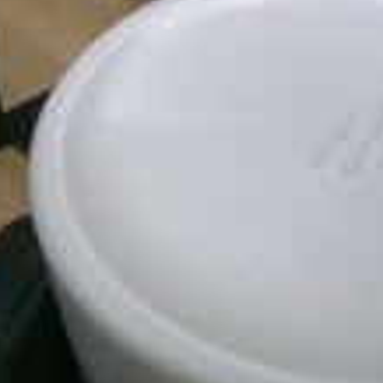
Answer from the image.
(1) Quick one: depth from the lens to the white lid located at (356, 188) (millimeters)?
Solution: 68 millimeters
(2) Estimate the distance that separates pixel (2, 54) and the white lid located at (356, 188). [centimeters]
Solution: 39.2 centimeters
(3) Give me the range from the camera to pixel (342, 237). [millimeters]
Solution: 65 millimeters
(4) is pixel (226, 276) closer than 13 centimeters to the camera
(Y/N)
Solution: Y
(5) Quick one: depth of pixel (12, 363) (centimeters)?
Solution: 7.0 centimeters
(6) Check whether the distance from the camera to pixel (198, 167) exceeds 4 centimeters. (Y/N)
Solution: Y
